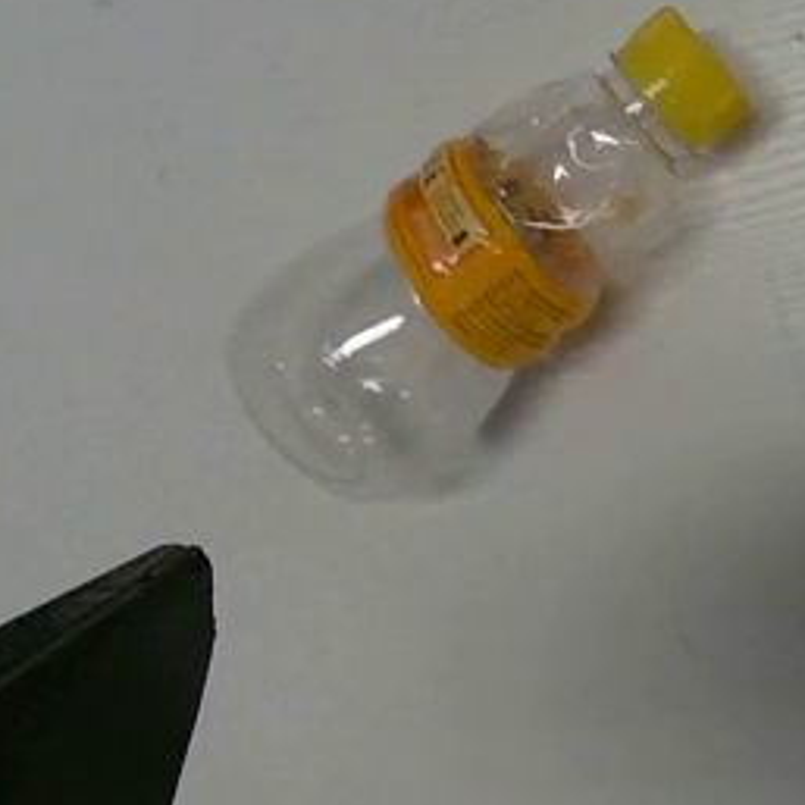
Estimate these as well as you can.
Input: width of the yellow screw cap? Roughly is fine. Answer in a sentence.
Output: Measured across, the yellow screw cap comes to 2 cm.
Input: The yellow screw cap is how far from the camera? Roughly is fine. Answer in a sentence.
Output: The camera sees the yellow screw cap at a depth of 28 cm.
Input: Please tell me how long the yellow screw cap is. Roughly is fine. Answer in a sentence.
Output: End to end, the yellow screw cap spans about 3 cm.
